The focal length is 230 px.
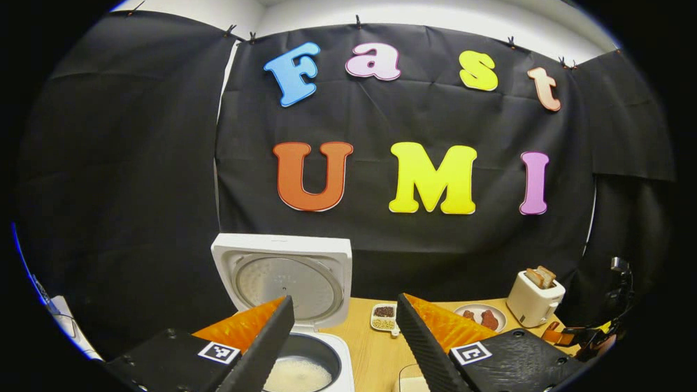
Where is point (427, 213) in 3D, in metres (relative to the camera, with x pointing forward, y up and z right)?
(0.824, -0.076, 0.305)

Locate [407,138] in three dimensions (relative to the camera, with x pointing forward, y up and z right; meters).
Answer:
(0.813, 0.251, 0.227)

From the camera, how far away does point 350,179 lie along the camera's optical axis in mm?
849

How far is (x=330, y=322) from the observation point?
1.248ft

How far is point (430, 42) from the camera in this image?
0.72 meters

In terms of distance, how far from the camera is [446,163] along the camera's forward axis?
79.6 cm

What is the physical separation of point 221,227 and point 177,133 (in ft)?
1.63

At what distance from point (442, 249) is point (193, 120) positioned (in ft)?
3.78

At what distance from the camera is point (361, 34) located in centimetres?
76.7

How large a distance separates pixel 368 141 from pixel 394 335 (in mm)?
760

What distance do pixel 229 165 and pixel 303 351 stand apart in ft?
2.74

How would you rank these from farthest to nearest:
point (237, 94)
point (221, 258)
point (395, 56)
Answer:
point (237, 94)
point (395, 56)
point (221, 258)

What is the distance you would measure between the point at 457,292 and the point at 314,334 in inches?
26.64

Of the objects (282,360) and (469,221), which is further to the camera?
(469,221)

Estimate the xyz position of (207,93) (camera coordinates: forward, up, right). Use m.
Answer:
(0.725, 0.502, -0.610)

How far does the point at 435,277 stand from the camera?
0.80 meters

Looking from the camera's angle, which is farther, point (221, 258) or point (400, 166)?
point (400, 166)

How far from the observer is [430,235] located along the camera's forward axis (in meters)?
0.81

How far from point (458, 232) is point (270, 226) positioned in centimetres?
75.7

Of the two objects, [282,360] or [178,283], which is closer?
[282,360]

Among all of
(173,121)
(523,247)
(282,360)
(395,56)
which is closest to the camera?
(282,360)

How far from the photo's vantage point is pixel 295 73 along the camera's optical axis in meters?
0.82

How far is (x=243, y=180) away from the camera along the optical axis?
86.8cm
